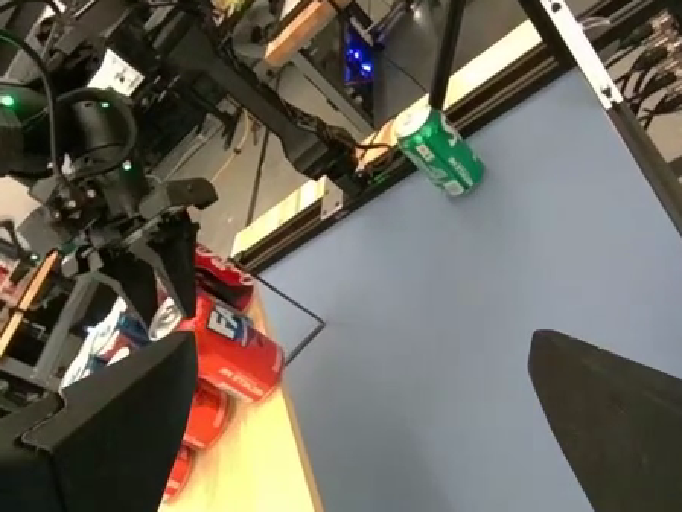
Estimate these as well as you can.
In the camera image, is it false that the red can at (210, 401) isn't on the green can at (433, 145)'s right?
No.
If a spotlight sweeping sideways lit the green can at (433, 145) first and then the red can at (210, 401), which way was it moving, right or left?
Left.
If the photo were flipped upside down, which of the green can at (433, 145) or the red can at (210, 401) would end up nearer the top edge?
The red can.
